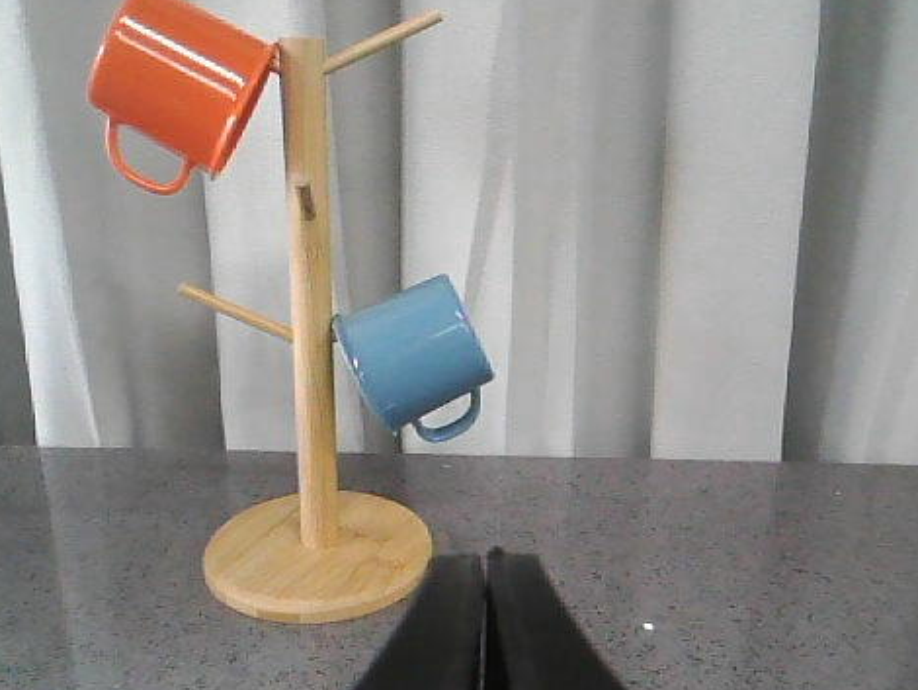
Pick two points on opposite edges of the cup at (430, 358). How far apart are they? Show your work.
Physical size ~ 6.5 cm
Edges: (362, 391), (475, 338)
Size in the image = sqrt((475 - 362)**2 + (391 - 338)**2) = 125 px
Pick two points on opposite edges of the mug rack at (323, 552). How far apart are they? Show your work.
Physical size ~ 29.3 cm
Edges: (302, 622), (312, 38)
Size in the image = sqrt((312 - 302)**2 + (622 - 38)**2) = 584 px
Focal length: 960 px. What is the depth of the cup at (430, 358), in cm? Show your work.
Distance = focal length * physical size / size in the image = 960 * 6.5 / 125 = 49.9 cm
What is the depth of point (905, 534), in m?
0.614
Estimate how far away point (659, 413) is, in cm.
70.1
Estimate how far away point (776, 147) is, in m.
0.616
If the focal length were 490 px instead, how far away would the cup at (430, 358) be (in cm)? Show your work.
Distance = focal length * physical size / size in the image = 490 * 6.5 / 125 = 25.5 cm
